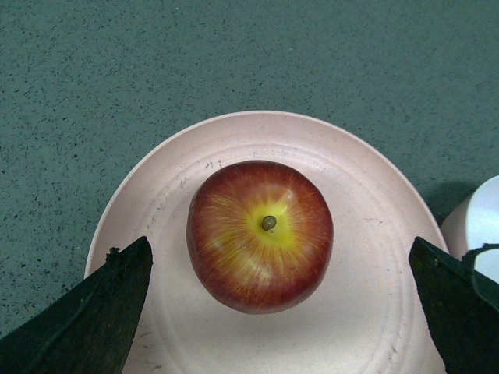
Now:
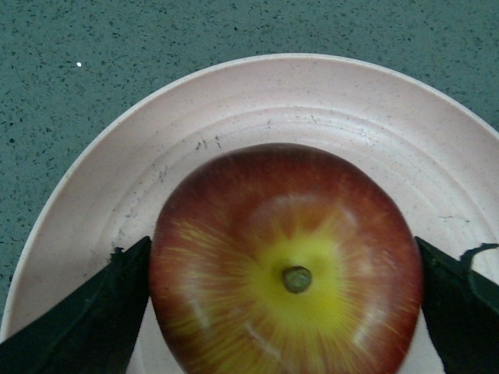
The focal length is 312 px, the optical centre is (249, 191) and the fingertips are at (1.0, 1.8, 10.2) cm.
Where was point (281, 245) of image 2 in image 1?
[261, 207]
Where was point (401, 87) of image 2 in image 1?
[338, 135]
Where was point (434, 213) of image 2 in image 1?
[360, 217]
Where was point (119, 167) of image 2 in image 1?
[156, 175]
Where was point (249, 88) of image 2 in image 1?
[242, 130]
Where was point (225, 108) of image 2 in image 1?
[226, 142]
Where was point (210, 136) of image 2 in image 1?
[215, 160]
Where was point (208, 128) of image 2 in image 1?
[214, 155]
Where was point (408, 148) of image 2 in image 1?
[344, 174]
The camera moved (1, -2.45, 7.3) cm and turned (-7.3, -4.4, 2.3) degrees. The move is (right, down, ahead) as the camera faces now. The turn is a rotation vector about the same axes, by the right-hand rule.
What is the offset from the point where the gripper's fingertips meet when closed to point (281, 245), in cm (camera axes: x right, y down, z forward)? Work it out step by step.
In image 1: (261, 207)
Lens distortion: small
Corrected for the turn = (261, 207) rotated by (7.3, 4.4, -2.3) degrees = (285, 166)
Shift in y = 166 - 245 = -79 px
Pixels from centre = 166 - 191 = -25 px
Depth = (focal length · move down - pixels from centre · move ahead) / shift = (312 · (-2.45) - (-25) · 7.3) / (-79) = (-764.4 - (-182.5)) / (-79) = -581.9 / (-79) = 7.4 cm
Right of the camera = (x - centre x) · depth / focal length = (281 - 249) · 7.4 / 312 = 0.8 cm
Down from the camera = (y - centre y) · depth / focal length = (245 - 191) · 7.4 / 312 = 1.3 cm
From the fingertips = (right, down, depth) - fingertips = (0.8, 1.3, 7.4) - (1.0, 1.8, 10.2) = (-0.2, -0.5, -2.8) cm
Between the fingers? no
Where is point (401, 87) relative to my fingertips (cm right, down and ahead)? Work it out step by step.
In image 1: (338, 135)
Lens distortion: small
Corrected for the turn = (338, 135) rotated by (7.3, 4.4, -2.3) degrees = (365, 86)
Shift in x = 365 - 401 = -36 px
Pixels from centre = 365 - 249 = 116 px
Depth = (focal length · move right - pixels from centre · move ahead) / shift = (312 · 1 - 116 · 7.3) / (-36) = (312 - 846.8) / (-36) = -534.8 / (-36) = 14.9 cm
Right of the camera = (x - centre x) · depth / focal length = (401 - 249) · 14.9 / 312 = 7.3 cm
Down from the camera = (y - centre y) · depth / focal length = (87 - 191) · 14.9 / 312 = -5.0 cm
From the fingertips = (right, down, depth) - fingertips = (7.3, -5.0, 14.9) - (1.0, 1.8, 10.2) = (6.3, -6.8, 4.7) cm
Between the fingers? no
